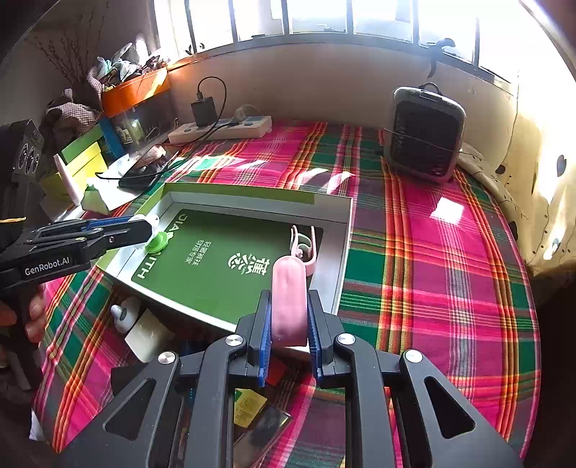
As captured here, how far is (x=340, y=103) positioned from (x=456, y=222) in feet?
1.169

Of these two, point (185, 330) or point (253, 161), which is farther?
point (253, 161)

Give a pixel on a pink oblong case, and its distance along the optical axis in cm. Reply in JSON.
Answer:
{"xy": [288, 298], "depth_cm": 10.9}

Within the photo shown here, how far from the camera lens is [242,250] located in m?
0.218

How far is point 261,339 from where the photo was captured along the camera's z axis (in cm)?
7.8

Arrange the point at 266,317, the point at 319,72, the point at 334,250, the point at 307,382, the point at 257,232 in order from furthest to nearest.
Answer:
the point at 319,72 → the point at 257,232 → the point at 334,250 → the point at 307,382 → the point at 266,317

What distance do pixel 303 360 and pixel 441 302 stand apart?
135 mm

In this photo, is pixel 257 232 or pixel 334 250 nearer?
pixel 334 250

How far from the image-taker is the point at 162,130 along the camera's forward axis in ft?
1.832

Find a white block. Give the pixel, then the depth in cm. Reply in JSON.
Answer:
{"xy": [147, 336], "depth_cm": 14.3}

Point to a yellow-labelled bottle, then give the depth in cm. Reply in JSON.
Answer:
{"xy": [248, 406], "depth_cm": 10.5}

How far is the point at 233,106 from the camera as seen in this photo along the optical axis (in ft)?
1.640

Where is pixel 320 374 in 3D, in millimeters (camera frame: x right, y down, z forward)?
(12, 46, 66)

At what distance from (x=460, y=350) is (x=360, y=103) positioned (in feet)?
1.571

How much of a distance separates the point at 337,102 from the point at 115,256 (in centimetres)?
50.1

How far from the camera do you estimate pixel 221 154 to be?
374mm

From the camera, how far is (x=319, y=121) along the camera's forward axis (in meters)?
0.460

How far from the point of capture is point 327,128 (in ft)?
1.396

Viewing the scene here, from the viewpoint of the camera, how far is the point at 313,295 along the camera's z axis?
0.372ft

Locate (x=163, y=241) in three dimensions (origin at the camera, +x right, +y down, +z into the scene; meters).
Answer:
(-0.143, -0.001, 0.230)

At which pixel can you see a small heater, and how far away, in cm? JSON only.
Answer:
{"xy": [423, 133], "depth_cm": 23.4}
